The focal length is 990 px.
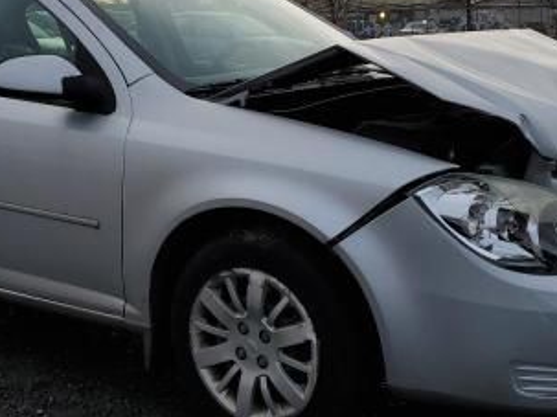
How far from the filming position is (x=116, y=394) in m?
3.77

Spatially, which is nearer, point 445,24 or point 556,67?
point 556,67

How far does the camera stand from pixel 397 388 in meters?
2.97

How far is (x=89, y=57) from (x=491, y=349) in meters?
1.76

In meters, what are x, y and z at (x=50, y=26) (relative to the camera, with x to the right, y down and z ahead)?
(-0.88, -0.70, 3.74)

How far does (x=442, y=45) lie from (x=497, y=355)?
54.4 inches

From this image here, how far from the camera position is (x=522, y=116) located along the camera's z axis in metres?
3.08

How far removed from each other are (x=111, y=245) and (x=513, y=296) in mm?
1407

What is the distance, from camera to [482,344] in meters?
2.81

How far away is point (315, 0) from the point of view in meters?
41.0

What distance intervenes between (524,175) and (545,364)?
60 cm

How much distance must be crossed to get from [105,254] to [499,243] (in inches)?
54.5

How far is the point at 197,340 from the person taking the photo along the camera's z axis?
3.32 metres

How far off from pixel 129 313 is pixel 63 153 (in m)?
0.62

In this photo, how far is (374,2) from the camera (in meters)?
76.0

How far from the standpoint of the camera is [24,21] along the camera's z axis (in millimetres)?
3831

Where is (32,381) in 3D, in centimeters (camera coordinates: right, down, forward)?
(-98, 69, 389)

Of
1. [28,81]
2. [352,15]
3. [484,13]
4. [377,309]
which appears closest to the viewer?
[377,309]

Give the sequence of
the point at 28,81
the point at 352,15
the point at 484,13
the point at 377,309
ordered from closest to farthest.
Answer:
the point at 377,309 < the point at 28,81 < the point at 352,15 < the point at 484,13

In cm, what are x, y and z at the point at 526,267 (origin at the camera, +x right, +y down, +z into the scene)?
(69, 16, 282)

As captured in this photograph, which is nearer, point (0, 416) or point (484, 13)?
point (0, 416)

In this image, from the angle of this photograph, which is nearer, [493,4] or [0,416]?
[0,416]

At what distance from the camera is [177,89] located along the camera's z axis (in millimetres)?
3419
